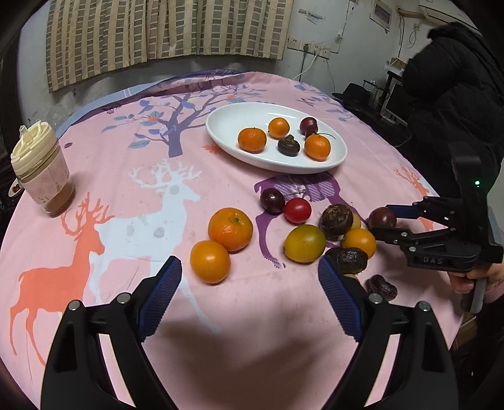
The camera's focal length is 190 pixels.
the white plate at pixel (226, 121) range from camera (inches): 13
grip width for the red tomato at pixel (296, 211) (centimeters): 3
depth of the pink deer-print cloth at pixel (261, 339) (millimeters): 131
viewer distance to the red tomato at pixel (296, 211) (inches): 8
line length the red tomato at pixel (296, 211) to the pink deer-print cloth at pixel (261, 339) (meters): 0.13
